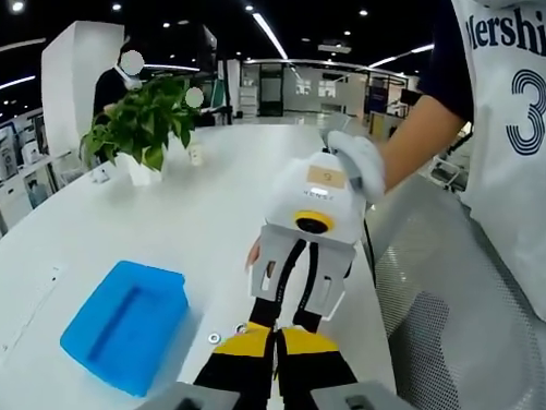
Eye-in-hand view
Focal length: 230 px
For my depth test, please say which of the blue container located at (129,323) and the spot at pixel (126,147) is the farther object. the spot at pixel (126,147)
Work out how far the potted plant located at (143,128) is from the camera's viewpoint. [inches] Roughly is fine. That's 21 in.
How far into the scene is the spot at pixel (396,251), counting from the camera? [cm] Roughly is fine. It's 34 cm away.
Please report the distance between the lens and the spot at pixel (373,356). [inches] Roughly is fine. About 8 in from the camera.
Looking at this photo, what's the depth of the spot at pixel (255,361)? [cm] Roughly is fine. I'd estimate 8 cm.
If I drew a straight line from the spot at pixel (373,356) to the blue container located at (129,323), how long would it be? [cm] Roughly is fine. ~32 cm
